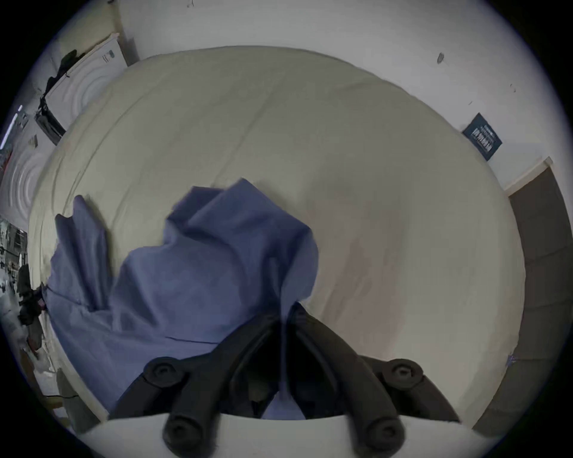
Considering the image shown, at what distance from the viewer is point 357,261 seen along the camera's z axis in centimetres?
14.5

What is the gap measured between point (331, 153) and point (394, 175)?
8.8cm

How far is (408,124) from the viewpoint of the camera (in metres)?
0.24

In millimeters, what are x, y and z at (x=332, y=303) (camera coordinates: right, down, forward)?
(40, 65, 136)

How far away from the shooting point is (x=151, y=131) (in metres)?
0.20

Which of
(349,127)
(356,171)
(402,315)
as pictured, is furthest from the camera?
(349,127)

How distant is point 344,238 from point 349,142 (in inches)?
5.09

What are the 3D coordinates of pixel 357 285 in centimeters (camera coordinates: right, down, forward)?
(6.3, 5.0, 13.9)

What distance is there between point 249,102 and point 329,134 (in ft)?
0.44

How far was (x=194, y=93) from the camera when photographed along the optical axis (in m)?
0.22

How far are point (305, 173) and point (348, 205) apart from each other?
5.5 centimetres

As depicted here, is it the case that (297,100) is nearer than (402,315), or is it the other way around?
(402,315)

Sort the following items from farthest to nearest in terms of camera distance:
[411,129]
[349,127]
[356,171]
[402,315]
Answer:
[411,129]
[349,127]
[356,171]
[402,315]

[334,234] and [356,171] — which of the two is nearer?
[334,234]

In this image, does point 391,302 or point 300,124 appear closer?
point 391,302

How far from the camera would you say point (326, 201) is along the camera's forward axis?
161 mm

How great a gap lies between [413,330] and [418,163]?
0.761ft

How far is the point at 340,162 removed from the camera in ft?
0.58

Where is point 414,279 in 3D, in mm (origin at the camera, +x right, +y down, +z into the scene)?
(136, 54, 143)

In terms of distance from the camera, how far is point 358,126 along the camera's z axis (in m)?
0.20

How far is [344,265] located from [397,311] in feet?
0.25

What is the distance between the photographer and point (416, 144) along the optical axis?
0.21 m

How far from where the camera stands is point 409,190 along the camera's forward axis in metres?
0.18
